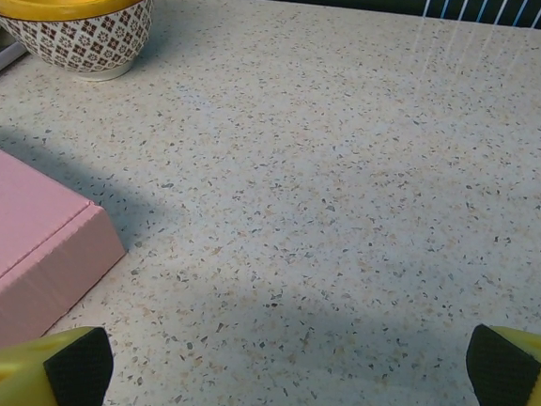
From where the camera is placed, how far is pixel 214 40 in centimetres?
34.9

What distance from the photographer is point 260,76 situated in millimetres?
309

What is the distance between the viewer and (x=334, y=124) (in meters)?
0.268

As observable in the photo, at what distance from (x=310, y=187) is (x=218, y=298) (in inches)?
3.51

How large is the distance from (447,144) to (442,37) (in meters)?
0.161

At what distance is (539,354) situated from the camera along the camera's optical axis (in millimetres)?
70

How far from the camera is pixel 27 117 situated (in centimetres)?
27.8

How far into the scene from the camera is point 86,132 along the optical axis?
265mm

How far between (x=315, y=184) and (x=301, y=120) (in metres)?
0.064

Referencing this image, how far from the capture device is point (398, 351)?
16.4 cm

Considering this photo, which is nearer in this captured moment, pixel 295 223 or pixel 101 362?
pixel 101 362

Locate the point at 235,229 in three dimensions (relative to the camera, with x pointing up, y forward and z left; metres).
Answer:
(-0.015, 0.209, 0.020)

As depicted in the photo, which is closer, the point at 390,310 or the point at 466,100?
the point at 390,310

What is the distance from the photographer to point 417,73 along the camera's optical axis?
31.0 cm

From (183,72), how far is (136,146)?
0.094 m

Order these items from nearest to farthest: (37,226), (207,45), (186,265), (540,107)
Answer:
(37,226) < (186,265) < (540,107) < (207,45)

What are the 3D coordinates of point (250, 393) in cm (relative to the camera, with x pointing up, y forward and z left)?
(-8.1, 15.4, 0.9)
